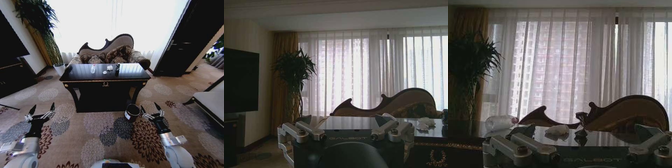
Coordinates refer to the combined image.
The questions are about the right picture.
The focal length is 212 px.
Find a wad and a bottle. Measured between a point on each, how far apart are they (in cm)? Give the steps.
Wad: at (557, 129), depth ≈ 88.2 cm
Bottle: at (499, 121), depth ≈ 86.6 cm
Difference in the image plane ≈ 23.9 cm
Depth difference = 88.2 − 86.6 = 1.6 cm
Total distance = √(difference in the image plane² + depth difference²) = √(23.9² + 1.6²) = 24.0 cm
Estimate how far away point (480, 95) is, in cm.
308.9
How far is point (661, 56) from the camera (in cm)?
284.5
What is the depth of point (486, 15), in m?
3.15
